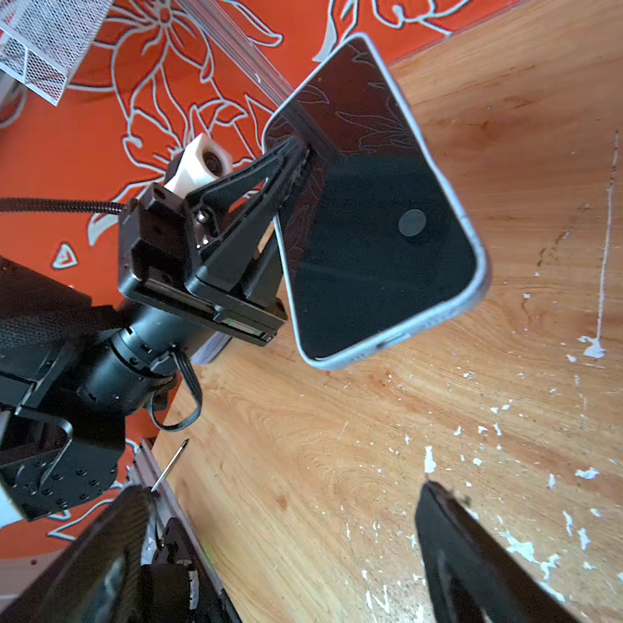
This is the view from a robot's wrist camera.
end effector tip to the pale bluish-white phone case at (482, 281) distance (cm): 8.2
